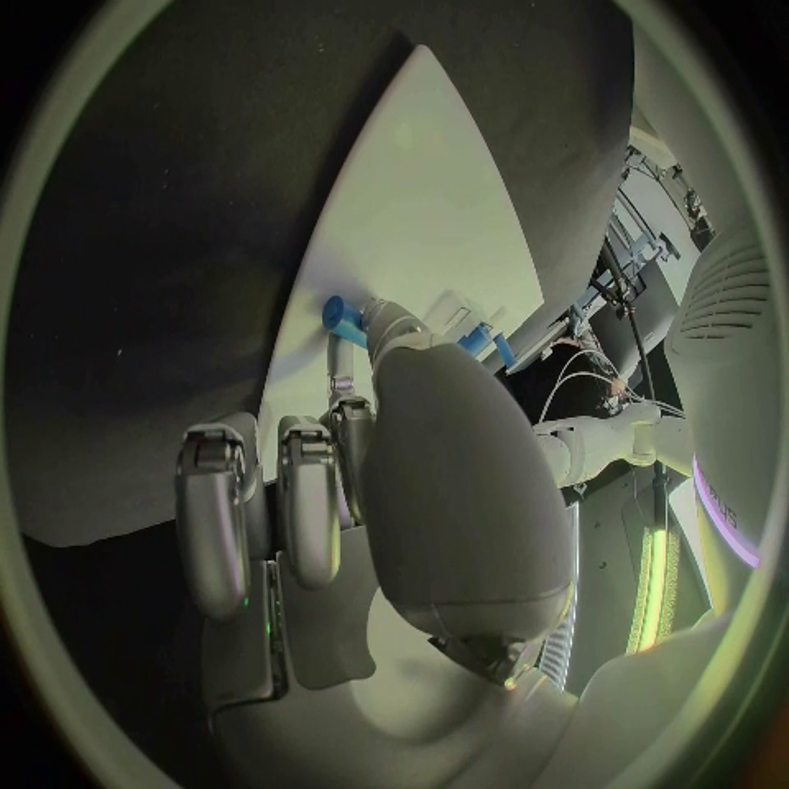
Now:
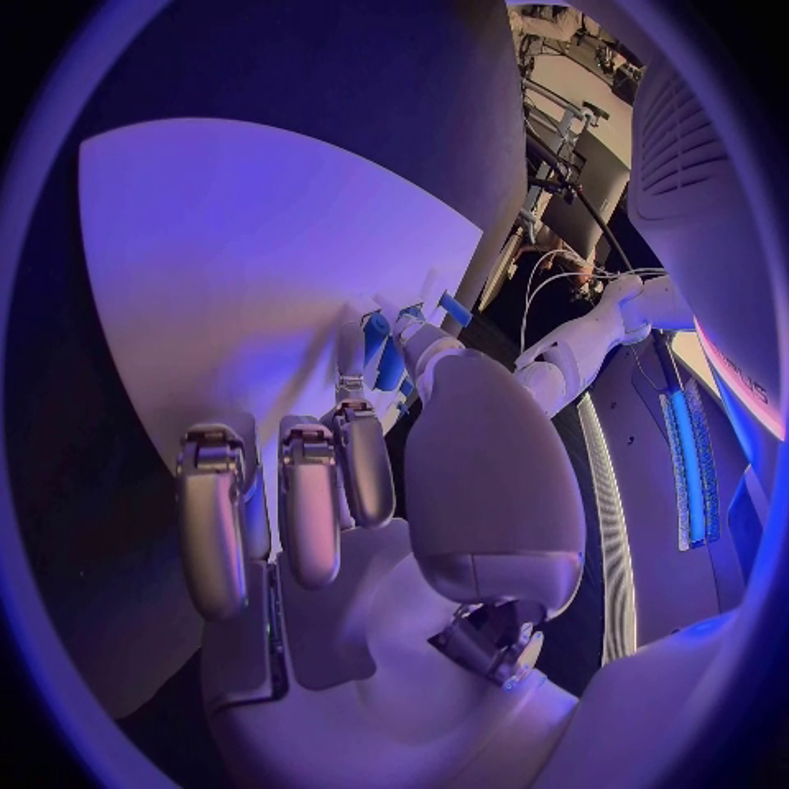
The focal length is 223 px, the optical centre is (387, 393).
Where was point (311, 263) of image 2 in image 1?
[456, 245]
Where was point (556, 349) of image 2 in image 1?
[571, 433]
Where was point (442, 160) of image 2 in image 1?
[545, 230]
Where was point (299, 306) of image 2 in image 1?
[434, 268]
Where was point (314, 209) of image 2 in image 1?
[476, 213]
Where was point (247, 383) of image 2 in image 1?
[377, 294]
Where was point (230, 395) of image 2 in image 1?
[365, 293]
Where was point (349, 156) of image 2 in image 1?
[506, 195]
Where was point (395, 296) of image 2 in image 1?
[477, 309]
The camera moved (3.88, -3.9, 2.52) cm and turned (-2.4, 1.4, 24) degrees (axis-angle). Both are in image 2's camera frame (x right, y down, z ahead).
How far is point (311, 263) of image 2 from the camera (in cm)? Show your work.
Same point in image 1: (456, 245)
Lens distortion: too large to triangulate
Estimated depth ≈ 9.1 cm
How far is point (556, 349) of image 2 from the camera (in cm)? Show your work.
Same point in image 1: (571, 433)
Lens distortion: too large to triangulate
Estimated depth ≈ 32.7 cm
